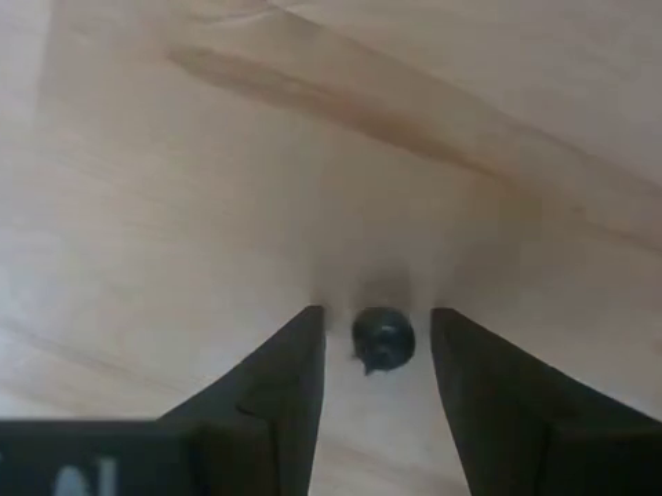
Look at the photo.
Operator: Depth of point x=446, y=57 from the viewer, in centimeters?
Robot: Looks like 8.4 centimetres.
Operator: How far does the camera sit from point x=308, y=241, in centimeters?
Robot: Its depth is about 9.8 centimetres.
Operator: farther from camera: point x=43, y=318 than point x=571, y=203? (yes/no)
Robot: yes
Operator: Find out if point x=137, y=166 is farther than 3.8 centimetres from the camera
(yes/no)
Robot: yes
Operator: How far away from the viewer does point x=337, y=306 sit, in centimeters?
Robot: Roughly 10.3 centimetres from the viewpoint.
